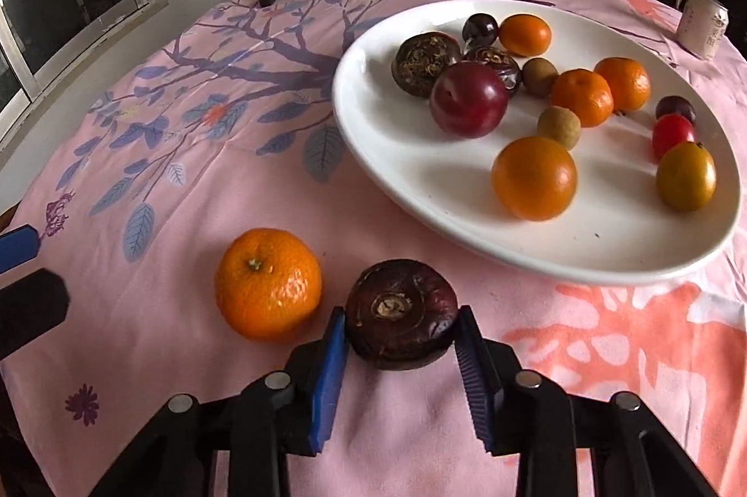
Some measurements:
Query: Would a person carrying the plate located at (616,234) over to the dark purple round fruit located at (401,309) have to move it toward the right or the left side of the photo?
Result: Left
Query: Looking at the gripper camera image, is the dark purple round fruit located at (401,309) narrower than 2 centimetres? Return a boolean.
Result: False
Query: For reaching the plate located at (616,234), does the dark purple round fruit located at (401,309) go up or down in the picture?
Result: Up
